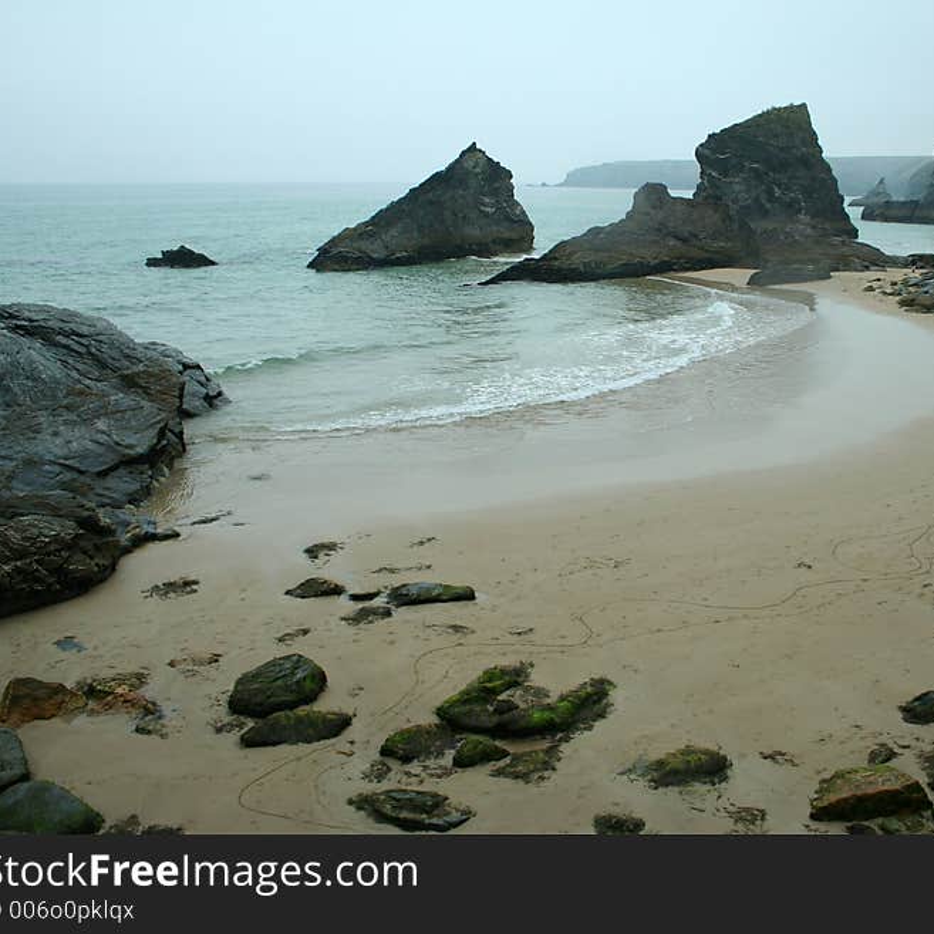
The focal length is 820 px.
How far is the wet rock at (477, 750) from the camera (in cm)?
493.4
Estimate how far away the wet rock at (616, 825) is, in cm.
430.1
